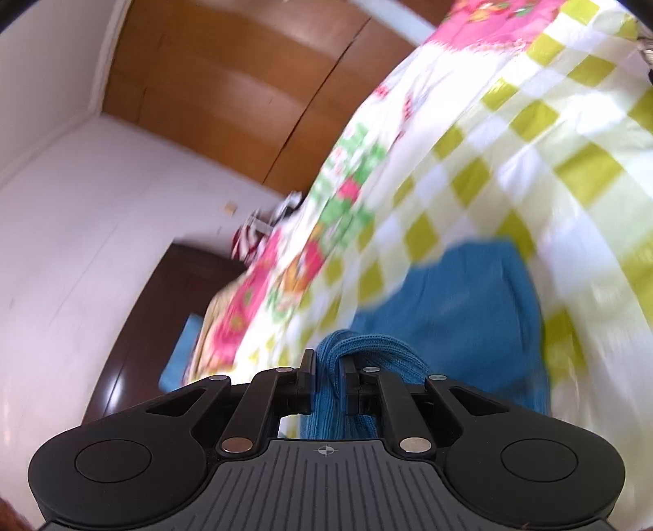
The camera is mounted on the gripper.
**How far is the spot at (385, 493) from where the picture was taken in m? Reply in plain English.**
Seen from the camera, the spot at (385, 493) lies at a depth of 0.04m.

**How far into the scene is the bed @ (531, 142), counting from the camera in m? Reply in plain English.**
Measured from the camera, the bed @ (531, 142) is 0.24m away.

